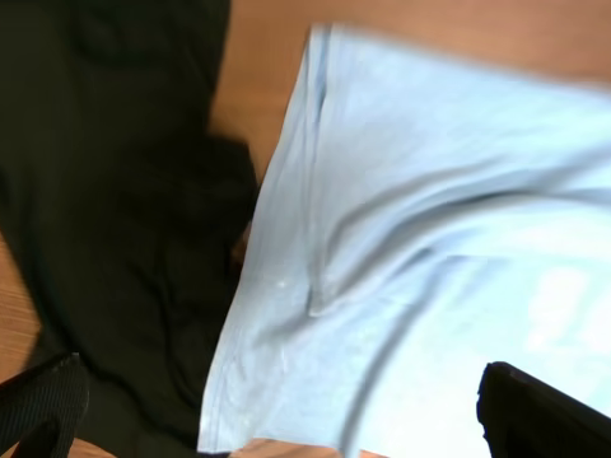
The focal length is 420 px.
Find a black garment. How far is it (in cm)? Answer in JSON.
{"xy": [119, 192], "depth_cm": 29.8}
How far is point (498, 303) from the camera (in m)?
0.32
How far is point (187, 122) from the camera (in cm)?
29.3
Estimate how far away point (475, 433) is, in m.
0.35
